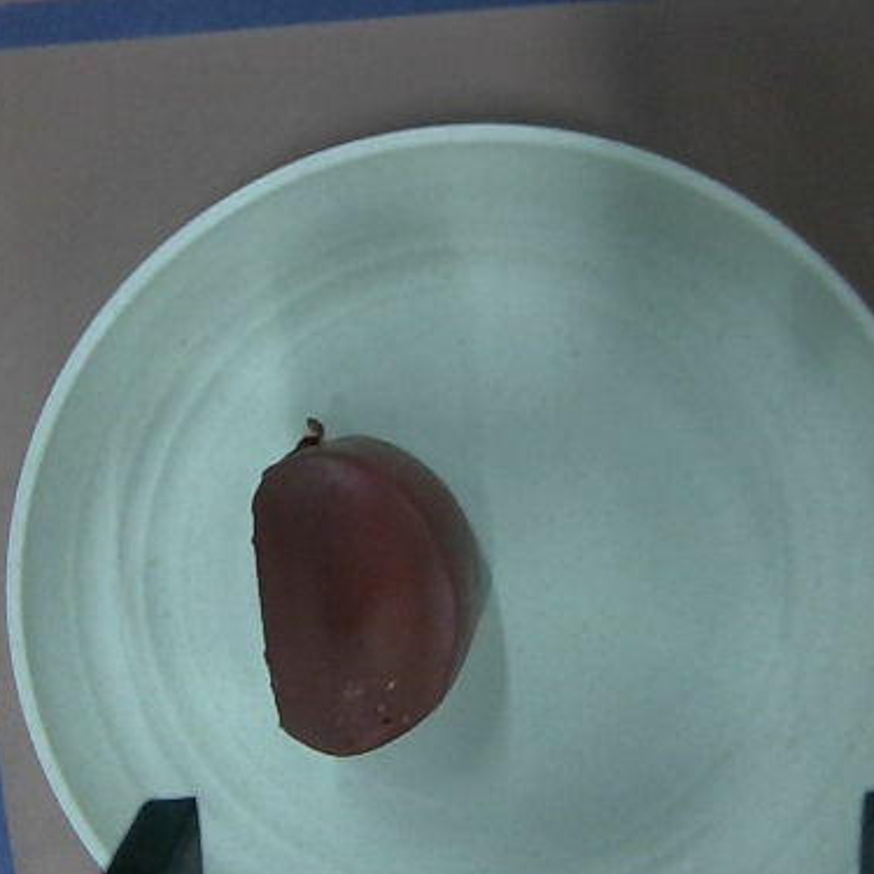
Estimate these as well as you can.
In the plane normal to the approach direction, the tool must move to align with the plate located at (684, 441) by 4.2 cm to the right and 4.7 cm up.
The fingertips would come level with the plate located at (684, 441) after a forward move of 8.6 cm.
